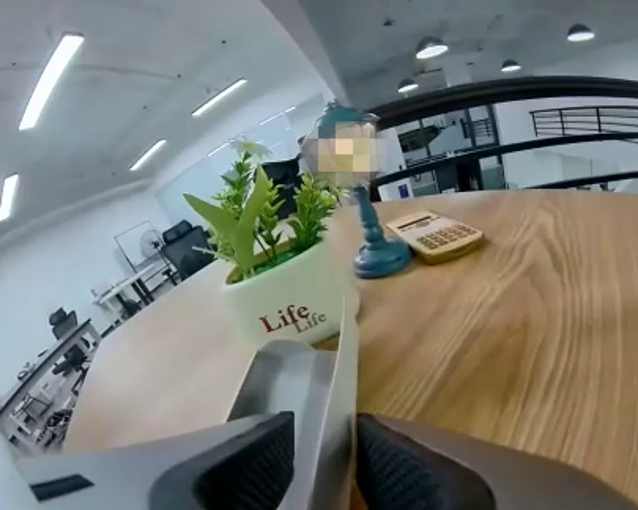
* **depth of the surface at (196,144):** 15.7 feet
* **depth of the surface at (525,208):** 0.9 feet
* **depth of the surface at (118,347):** 1.4 feet
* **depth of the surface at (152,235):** 16.7 feet
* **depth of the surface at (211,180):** 16.4 feet
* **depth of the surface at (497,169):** 20.8 feet
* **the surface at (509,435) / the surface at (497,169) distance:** 28.7 feet
